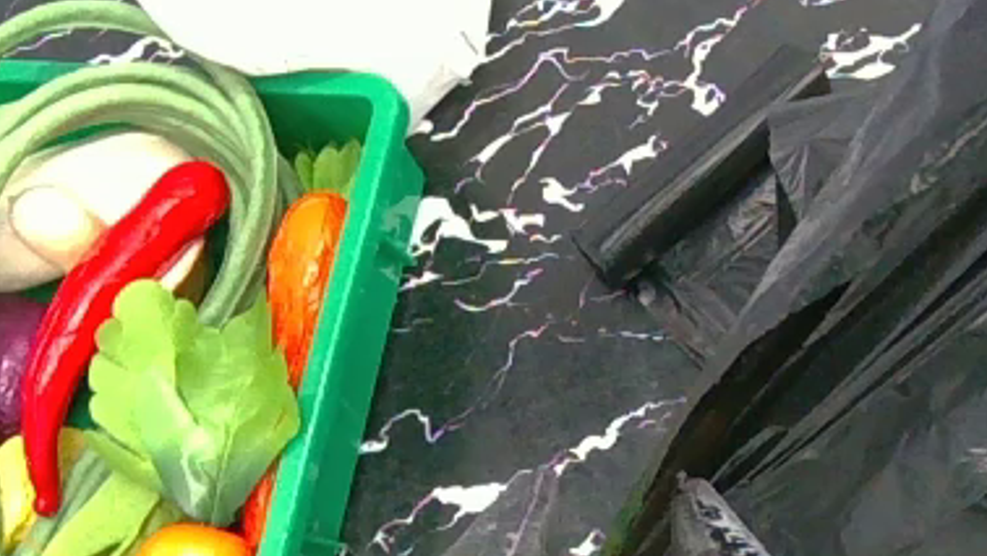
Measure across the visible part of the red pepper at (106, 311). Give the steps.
Actual size ≈ 13.6 cm
Opposite edges: (26, 452), (192, 162)
Apparent size = √((192 - 26)² + (452 - 162)²) = 334 px
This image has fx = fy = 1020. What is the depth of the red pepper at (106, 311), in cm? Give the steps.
Distance from the camera = focal length · actual size / apparent size = 1020 · 13.6 / 334 = 41.5 cm
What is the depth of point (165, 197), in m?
0.425
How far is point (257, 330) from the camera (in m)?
0.406
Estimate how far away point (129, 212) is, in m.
0.423
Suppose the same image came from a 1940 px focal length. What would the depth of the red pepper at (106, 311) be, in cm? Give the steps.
Distance from the camera = focal length · actual size / apparent size = 1940 · 13.6 / 334 = 79.0 cm
